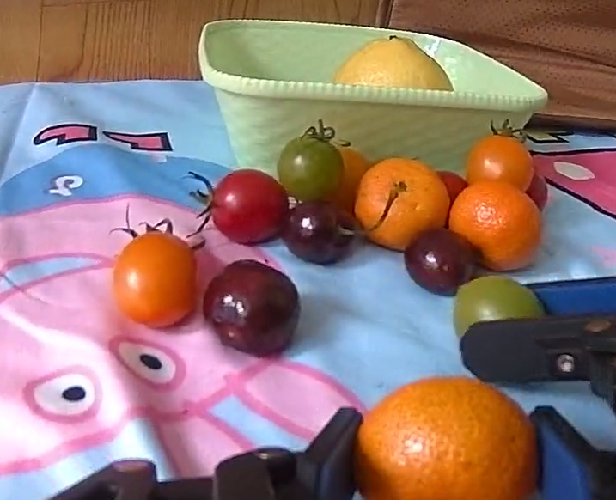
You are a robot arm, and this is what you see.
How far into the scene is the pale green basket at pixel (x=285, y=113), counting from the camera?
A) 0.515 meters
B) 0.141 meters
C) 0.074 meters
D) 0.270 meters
D)
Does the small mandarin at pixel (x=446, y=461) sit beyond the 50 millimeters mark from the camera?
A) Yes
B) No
A)
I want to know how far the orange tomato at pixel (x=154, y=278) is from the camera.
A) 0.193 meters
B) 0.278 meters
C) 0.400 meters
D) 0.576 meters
A)
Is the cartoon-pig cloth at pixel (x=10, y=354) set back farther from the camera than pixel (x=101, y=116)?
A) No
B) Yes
A)
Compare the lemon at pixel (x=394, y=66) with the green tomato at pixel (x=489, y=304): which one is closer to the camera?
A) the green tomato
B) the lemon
A)
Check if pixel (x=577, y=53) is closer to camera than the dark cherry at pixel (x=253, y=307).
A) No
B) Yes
A)
